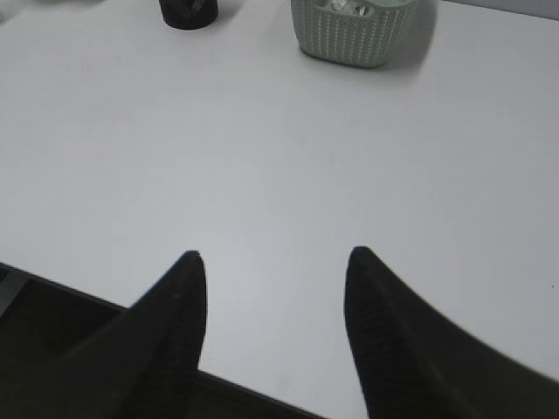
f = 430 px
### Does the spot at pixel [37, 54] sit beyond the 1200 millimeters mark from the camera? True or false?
false

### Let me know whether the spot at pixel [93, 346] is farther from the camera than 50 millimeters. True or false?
true

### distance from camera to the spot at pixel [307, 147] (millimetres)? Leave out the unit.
452

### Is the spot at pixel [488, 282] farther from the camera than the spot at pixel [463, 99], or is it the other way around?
spot at pixel [463, 99]

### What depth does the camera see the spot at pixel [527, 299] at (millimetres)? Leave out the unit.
351

